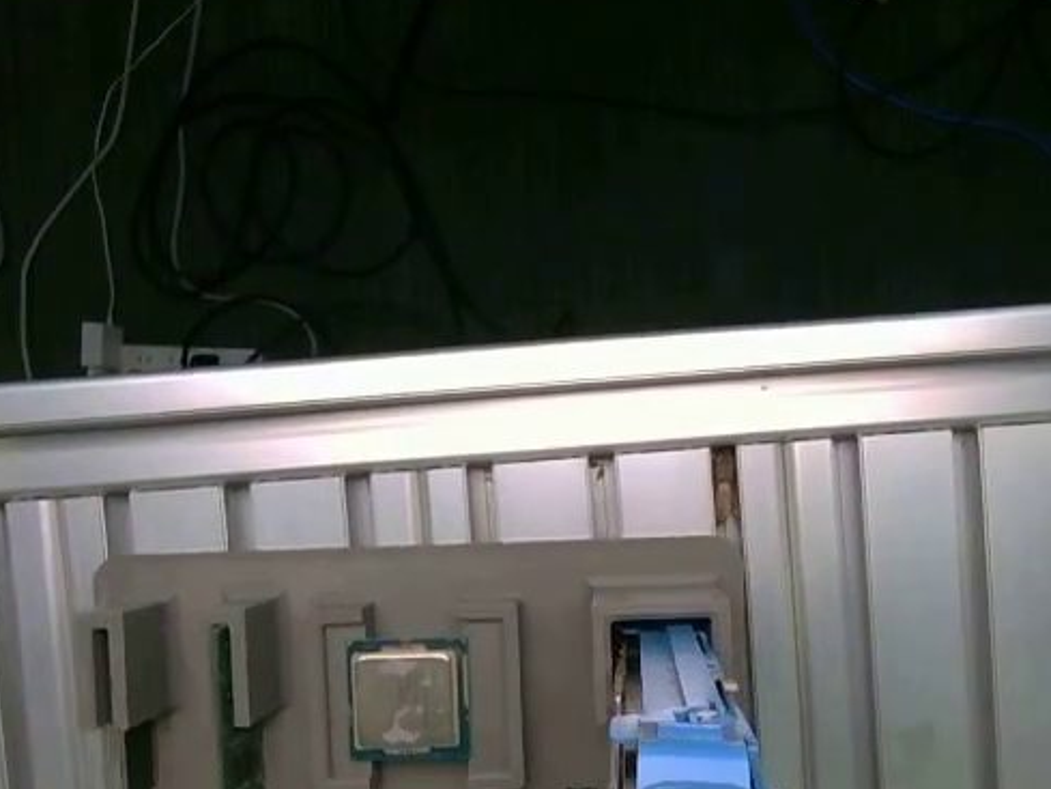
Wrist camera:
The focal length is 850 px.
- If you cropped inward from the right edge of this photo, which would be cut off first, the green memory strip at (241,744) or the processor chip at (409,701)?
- The processor chip.
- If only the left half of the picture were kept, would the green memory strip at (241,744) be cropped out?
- No.
